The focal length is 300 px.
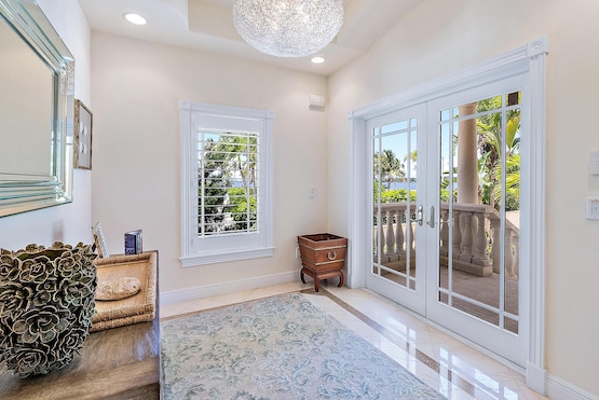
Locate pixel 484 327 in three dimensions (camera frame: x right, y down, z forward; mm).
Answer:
(1407, 973, 2316)

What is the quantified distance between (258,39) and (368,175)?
1.97m

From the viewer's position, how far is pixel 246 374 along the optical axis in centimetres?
201

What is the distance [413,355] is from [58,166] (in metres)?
2.55

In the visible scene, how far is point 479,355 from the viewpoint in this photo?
2.24 meters

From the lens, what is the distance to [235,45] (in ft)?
10.3

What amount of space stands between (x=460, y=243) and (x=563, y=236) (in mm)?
825

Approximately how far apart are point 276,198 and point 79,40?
91.2 inches

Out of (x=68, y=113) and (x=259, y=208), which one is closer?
(x=68, y=113)

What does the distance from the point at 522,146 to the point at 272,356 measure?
2277 mm

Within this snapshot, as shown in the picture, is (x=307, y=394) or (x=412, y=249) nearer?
(x=307, y=394)

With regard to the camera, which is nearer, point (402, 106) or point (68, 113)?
point (68, 113)

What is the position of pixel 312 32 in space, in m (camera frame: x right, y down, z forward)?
(0.09, -1.15, 2.10)

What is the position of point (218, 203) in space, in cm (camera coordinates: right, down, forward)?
(-91, 4, 339)

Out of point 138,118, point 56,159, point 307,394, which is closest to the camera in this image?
point 56,159

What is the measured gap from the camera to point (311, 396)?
1.81 m

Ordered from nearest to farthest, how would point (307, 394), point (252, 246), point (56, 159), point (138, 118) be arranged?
point (56, 159)
point (307, 394)
point (138, 118)
point (252, 246)

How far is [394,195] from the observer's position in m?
3.25

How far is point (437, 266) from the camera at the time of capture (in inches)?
107

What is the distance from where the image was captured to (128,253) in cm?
233

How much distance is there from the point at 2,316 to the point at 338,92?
12.1 feet

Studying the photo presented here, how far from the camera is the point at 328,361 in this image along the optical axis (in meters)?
2.15

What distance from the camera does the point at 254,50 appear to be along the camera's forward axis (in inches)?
128
